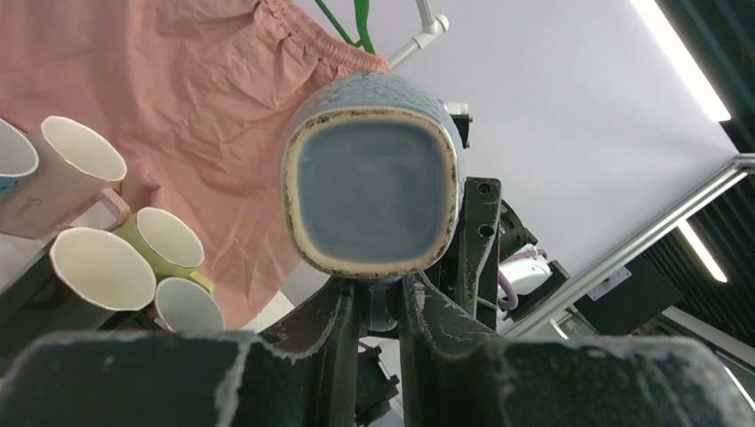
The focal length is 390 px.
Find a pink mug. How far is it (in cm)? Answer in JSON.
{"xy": [77, 175], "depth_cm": 35.8}
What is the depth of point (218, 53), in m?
0.486
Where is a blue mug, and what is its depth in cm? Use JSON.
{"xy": [373, 168], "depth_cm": 9.1}
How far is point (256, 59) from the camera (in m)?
0.490
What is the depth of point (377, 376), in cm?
52.5
